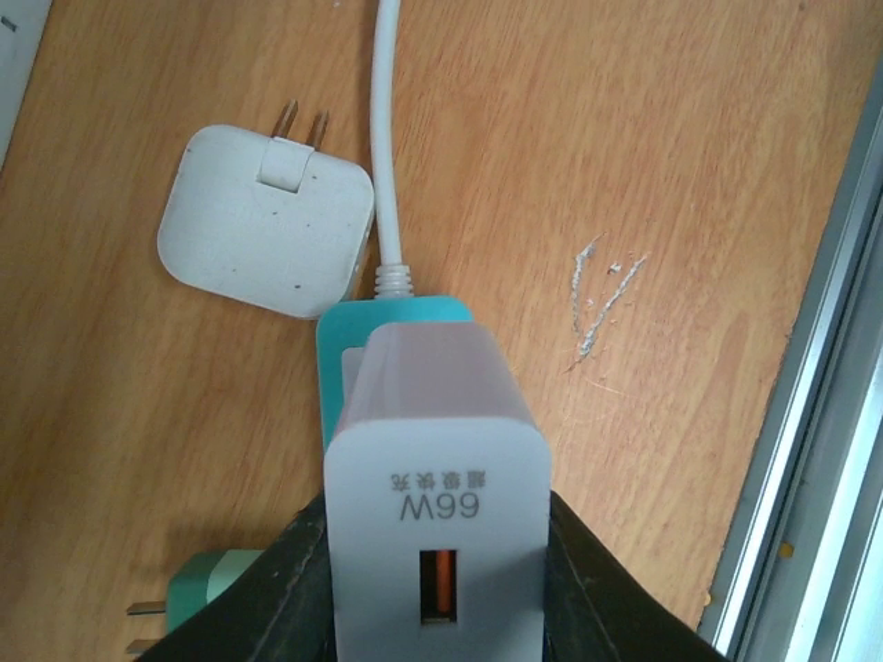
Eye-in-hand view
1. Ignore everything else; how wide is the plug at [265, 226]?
~6.4 cm.
